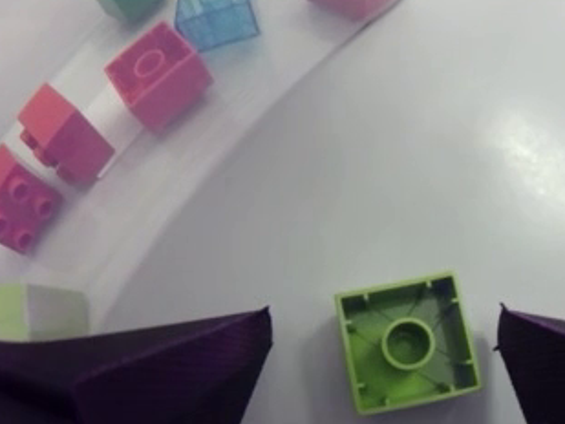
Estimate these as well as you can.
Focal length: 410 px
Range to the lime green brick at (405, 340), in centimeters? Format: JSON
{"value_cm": 10.2}
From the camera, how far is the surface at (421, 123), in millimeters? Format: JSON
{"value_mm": 139}
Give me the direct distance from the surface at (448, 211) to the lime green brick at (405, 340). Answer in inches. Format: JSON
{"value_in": 1.9}
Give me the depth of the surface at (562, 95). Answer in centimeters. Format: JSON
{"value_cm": 13.0}
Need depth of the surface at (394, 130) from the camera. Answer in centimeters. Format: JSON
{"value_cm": 14.0}
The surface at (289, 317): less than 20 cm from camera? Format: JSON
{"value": true}
